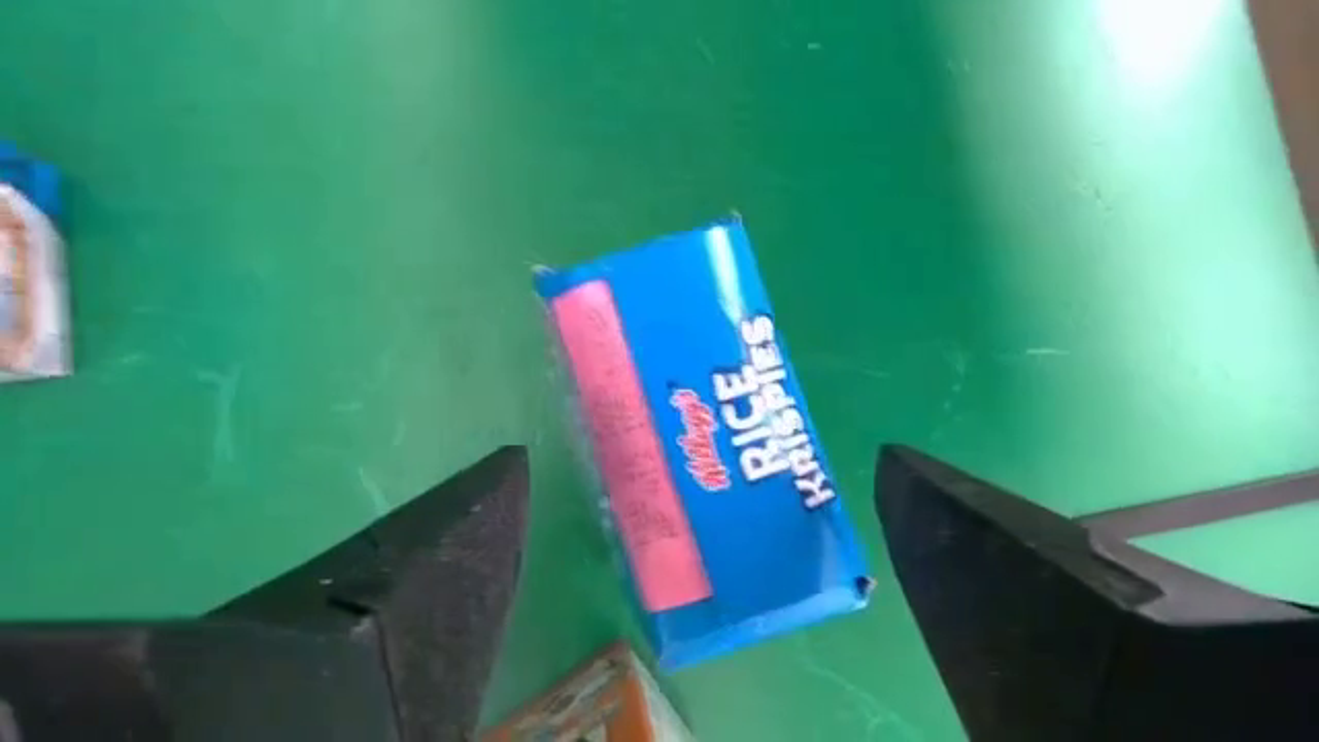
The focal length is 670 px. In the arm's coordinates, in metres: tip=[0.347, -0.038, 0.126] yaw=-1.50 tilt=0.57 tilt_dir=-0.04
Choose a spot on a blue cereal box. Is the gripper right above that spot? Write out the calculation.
Blue cereal box: pixel (722, 491)
Where the gripper would land: (720, 483)
Gap right in the image ~ 0.000 m
Gap up in the image ~ -0.001 m
Image right, in the arm's axes = (cos(yaw), sin(yaw)) = (cos(-1.50), sin(-1.50)) = (0.071, -0.997)
Image up, in the arm's axes = (-sin(yaw), cos(yaw)) = (0.997, 0.071)
Move = gap right * image right + gap up * image up = 0.000 * (0.071, -0.997) + (-0.001) * (0.997, 0.071) = (-0.001, 0.000) m
Goal = tip + move = (0.347, -0.038) + (-0.001, 0.000) = (0.346, -0.038) m
Length of the move = sqrt((-0.001)**2 + 0.000**2) = 0.001 m
Lined up (within 0.02 m)? 0.001 < 0.02, so yes
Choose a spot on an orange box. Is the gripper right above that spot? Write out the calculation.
Orange box: pixel (606, 707)
Where the gripper would land: (720, 483)
Gap right in the image ~ -0.018 m
Gap up in the image ~ -0.053 m
Image right, in the arm's axes = (cos(yaw), sin(yaw)) = (cos(-1.50), sin(-1.50)) = (0.071, -0.997)
Image up, in the arm's axes = (-sin(yaw), cos(yaw)) = (0.997, 0.071)
Move = gap right * image right + gap up * image up = -0.018 * (0.071, -0.997) + (-0.053) * (0.997, 0.071) = (-0.054, 0.014) m
Goal = tip + move = (0.347, -0.038) + (-0.054, 0.014) = (0.293, -0.024) m
Length of the move = sqrt((-0.054)**2 + 0.014**2) = 0.056 m
Lined up (within 0.02 m)? 0.056 >= 0.02, so no
